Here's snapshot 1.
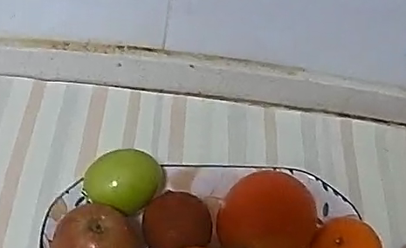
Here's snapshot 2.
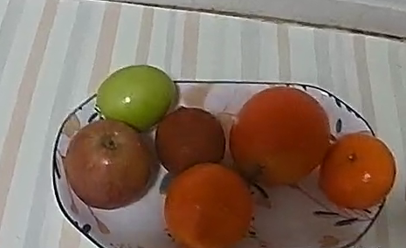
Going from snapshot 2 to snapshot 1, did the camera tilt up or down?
Up
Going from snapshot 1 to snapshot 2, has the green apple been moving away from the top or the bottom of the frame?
The bottom
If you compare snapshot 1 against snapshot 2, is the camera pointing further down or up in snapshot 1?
Up
